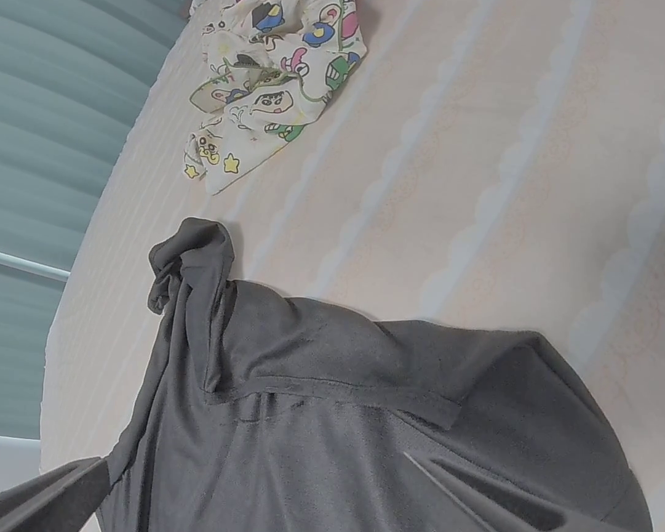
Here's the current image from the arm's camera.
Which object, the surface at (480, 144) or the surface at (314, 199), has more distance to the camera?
surface at (314, 199)
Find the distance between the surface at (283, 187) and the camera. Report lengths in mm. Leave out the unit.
293
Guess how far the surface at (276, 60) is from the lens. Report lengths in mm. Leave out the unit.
283
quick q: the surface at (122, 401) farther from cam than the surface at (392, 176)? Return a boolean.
True
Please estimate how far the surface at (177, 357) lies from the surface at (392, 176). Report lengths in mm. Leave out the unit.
260
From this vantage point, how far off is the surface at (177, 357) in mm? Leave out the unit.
290
